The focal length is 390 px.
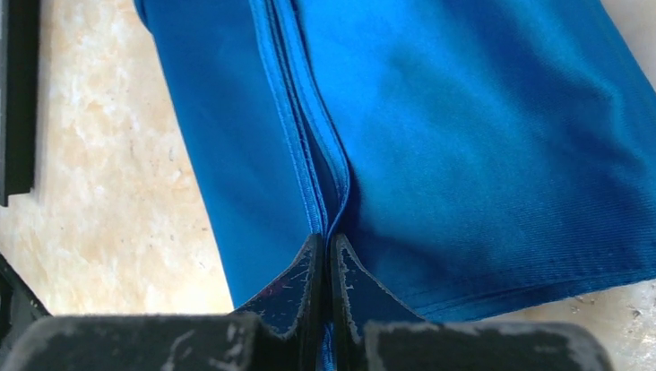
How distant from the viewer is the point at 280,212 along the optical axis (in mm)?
164

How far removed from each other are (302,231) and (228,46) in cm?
9.1

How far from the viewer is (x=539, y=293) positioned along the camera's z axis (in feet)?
0.384

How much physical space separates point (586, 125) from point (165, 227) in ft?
0.685

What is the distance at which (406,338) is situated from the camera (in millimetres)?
32

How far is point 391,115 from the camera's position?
0.456 ft

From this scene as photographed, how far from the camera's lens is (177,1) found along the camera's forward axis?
0.191m

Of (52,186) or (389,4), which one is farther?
(52,186)

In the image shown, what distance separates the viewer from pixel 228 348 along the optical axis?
32 mm

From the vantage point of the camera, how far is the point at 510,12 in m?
0.113

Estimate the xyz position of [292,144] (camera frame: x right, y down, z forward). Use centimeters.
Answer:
(-1.4, -1.6, 15.7)

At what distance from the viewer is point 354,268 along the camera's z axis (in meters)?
0.107

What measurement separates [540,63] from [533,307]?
0.247 ft

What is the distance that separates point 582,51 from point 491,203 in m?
0.050

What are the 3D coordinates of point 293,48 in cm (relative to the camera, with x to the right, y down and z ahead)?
(-1.4, -5.6, 15.9)

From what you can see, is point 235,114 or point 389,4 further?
point 235,114

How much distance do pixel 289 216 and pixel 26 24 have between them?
273 millimetres

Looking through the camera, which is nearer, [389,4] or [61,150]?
[389,4]

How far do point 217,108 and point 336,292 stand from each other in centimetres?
11.9

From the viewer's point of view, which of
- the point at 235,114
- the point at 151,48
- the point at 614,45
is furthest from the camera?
the point at 151,48

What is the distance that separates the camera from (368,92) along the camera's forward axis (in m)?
0.144

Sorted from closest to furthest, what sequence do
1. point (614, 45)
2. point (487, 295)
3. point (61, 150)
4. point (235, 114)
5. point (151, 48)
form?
point (614, 45), point (487, 295), point (235, 114), point (151, 48), point (61, 150)

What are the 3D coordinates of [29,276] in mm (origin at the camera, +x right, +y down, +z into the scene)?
(-257, 78, 337)
